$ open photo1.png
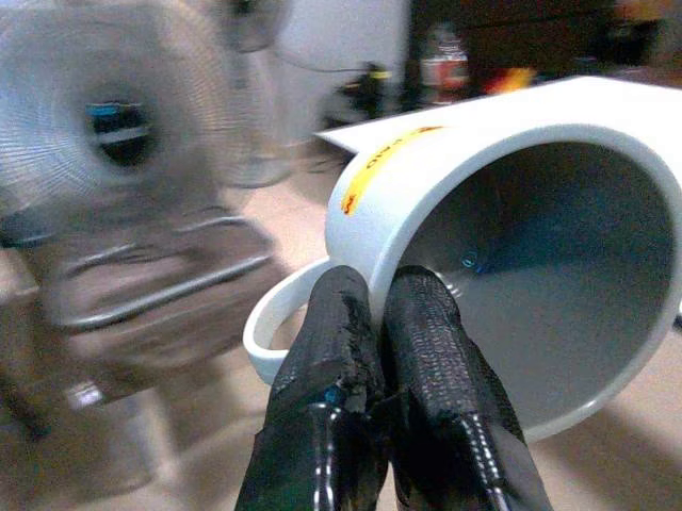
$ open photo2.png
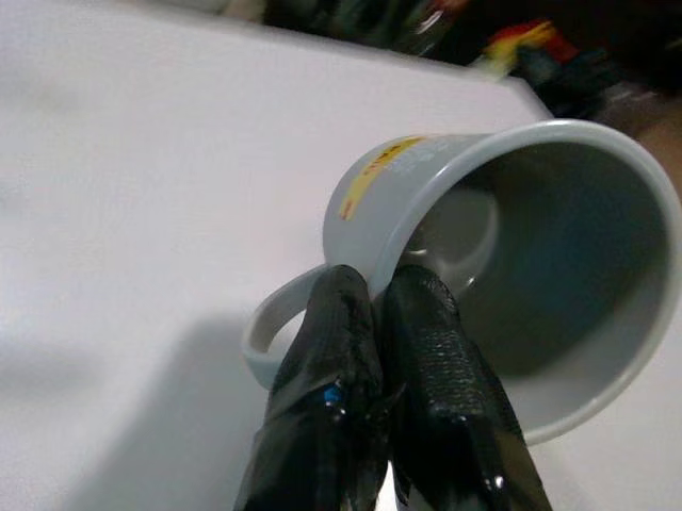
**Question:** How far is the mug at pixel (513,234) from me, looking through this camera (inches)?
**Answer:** 5.9

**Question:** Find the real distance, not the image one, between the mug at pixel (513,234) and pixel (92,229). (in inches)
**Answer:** 8.1

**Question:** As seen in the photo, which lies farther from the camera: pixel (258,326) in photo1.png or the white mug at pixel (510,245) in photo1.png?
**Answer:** white mug at pixel (510,245) in photo1.png

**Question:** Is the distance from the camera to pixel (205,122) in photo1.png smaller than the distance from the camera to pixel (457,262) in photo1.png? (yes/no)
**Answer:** No.

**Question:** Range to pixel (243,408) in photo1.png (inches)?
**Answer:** 37.8

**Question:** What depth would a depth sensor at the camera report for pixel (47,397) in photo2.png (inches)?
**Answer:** 7.0

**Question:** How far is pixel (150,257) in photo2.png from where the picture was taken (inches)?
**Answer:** 9.0

